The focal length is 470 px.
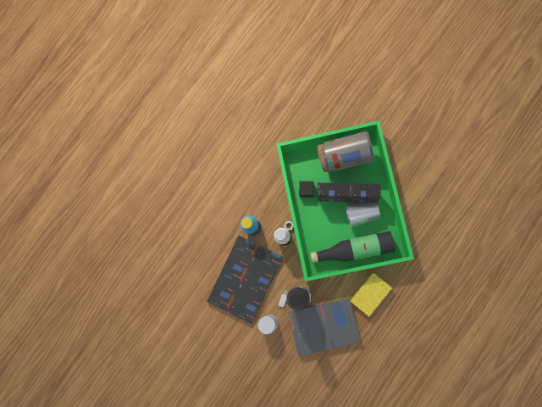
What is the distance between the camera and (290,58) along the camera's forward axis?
1463 millimetres

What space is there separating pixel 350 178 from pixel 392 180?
0.136 m

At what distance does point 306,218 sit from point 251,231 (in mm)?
179

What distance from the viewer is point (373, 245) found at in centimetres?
127.7

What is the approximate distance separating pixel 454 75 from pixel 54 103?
1.270m

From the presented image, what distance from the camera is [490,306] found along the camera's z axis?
4.175ft

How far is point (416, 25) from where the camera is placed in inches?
56.30

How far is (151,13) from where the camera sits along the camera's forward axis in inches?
60.96

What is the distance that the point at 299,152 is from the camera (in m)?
1.407

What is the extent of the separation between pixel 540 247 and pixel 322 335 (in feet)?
2.148

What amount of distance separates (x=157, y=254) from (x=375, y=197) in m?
0.666

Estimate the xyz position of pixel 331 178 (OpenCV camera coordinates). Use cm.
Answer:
(18.1, -7.4, 138.2)

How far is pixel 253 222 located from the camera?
1.286m

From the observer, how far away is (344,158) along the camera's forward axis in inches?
49.94

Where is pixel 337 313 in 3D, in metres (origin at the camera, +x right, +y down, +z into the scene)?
(0.186, 0.306, 1.296)

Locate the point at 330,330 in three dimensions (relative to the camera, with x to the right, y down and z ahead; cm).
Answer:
(16.7, 35.2, 129.1)

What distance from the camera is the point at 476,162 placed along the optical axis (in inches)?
52.77
